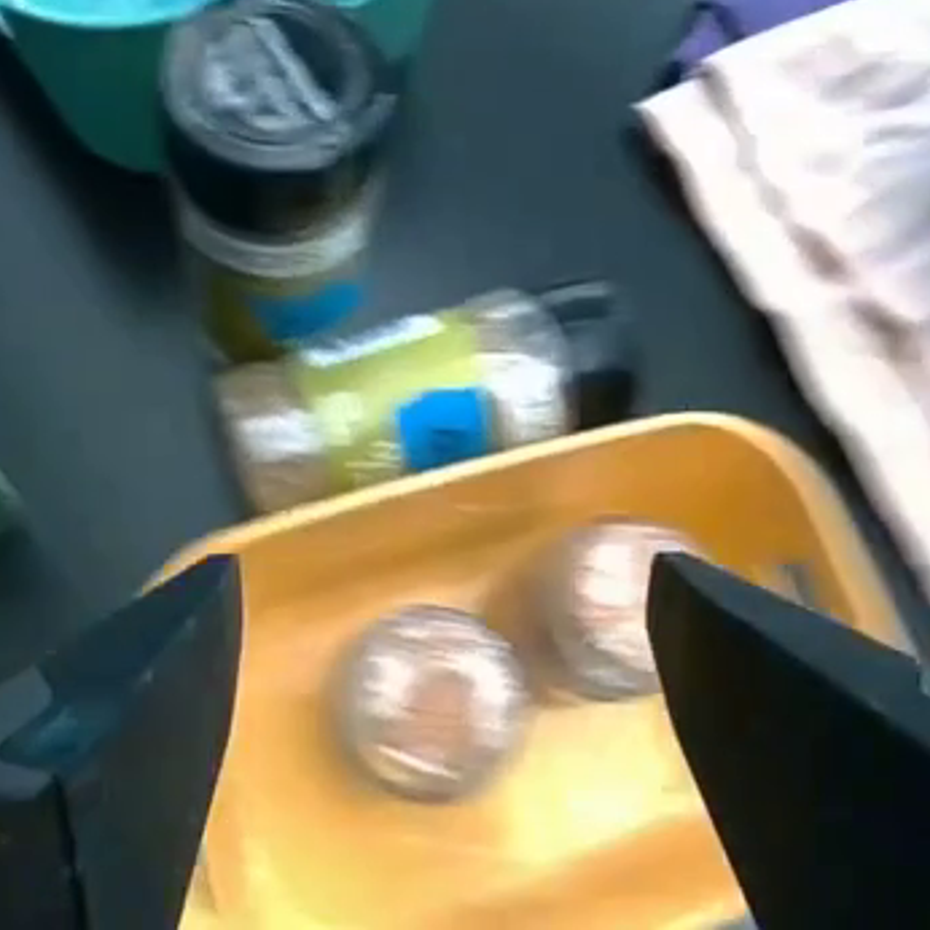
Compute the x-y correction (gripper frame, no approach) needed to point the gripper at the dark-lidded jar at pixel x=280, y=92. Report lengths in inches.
Left 1.1 in and up 2.4 in.
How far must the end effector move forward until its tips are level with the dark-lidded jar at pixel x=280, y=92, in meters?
Approx. 0.079 m.
